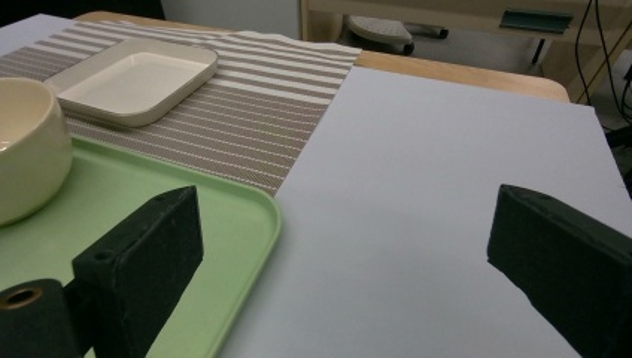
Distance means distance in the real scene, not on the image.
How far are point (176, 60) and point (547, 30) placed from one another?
4.149 feet

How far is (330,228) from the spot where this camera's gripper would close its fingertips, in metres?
0.116

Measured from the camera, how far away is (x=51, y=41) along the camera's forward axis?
0.455 meters

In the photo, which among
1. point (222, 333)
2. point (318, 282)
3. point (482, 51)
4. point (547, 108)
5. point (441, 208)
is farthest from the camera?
point (482, 51)

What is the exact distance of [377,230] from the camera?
0.225 m

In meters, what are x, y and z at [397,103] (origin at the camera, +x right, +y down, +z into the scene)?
(0.086, -0.079, 0.336)

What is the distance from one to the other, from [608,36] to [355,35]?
1135 millimetres

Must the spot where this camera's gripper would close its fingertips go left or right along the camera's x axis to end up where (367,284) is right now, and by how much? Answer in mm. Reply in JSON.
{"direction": "right", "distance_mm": 23}

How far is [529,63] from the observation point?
5.229 feet

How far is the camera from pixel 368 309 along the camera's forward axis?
186mm

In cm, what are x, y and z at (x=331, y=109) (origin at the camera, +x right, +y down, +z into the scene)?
(1.7, -7.1, 32.9)

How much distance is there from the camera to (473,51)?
1.683 metres

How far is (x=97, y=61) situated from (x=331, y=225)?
1.176 ft

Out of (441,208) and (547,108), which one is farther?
(547,108)

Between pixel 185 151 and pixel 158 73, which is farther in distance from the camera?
pixel 158 73

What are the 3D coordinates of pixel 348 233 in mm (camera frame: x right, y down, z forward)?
(23, 37, 223)

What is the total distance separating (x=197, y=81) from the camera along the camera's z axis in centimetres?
35.2

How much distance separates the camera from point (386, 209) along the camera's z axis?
238mm

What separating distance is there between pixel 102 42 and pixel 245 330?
46.9 cm

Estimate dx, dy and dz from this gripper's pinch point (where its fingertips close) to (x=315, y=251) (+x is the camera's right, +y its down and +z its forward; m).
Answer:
(-0.009, 0.039, 0.101)

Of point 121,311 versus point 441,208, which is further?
point 441,208

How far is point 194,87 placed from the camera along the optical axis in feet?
1.153

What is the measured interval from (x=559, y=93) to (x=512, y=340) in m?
0.343

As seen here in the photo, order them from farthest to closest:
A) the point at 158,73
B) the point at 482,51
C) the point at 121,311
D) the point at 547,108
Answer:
1. the point at 482,51
2. the point at 158,73
3. the point at 547,108
4. the point at 121,311

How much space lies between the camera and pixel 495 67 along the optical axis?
1552 millimetres

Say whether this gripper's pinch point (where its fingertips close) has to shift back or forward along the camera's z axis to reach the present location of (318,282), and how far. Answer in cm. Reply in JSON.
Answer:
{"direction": "forward", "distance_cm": 8.5}

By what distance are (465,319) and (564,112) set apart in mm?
264
